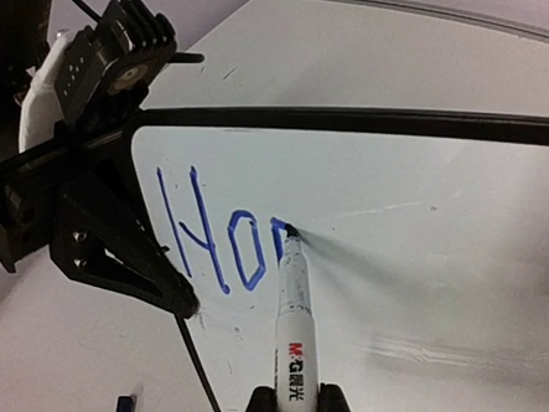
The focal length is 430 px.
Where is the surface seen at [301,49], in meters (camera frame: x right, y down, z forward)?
(0.034, -0.204, 0.531)

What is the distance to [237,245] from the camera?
0.501 ft

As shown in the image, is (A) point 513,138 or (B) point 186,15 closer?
(A) point 513,138

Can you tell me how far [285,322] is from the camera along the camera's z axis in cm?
10.3

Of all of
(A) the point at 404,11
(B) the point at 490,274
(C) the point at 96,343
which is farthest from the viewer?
(A) the point at 404,11

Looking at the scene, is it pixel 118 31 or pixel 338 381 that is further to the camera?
pixel 338 381

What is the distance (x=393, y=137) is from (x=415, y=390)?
0.304 ft

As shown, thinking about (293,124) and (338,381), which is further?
(338,381)

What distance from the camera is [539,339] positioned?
0.101 meters

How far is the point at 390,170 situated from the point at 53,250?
0.178m

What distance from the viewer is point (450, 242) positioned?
103mm

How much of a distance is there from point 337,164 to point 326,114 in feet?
0.045

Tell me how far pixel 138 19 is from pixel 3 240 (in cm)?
12.1

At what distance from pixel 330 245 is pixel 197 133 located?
0.057m

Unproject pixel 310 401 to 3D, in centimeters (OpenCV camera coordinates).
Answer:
(0.7, 4.2, 8.5)

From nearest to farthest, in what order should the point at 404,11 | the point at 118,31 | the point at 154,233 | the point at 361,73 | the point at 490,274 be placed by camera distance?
1. the point at 490,274
2. the point at 118,31
3. the point at 154,233
4. the point at 361,73
5. the point at 404,11

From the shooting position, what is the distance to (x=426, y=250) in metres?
0.109

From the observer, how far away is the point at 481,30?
0.418 metres

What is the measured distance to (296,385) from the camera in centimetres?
8.8

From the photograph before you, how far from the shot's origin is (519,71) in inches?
14.18

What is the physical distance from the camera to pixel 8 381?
15.36 inches

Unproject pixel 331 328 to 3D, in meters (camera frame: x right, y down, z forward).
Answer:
(0.020, 0.043, 0.144)

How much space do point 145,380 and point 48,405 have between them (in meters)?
0.126
